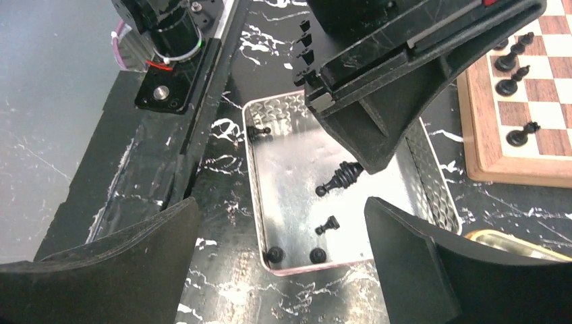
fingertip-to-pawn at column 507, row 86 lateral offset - right by 23.6 cm
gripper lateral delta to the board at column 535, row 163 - right by 24.2 cm
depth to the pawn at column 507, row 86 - 30.3 cm
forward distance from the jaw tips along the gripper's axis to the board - 9.5 cm
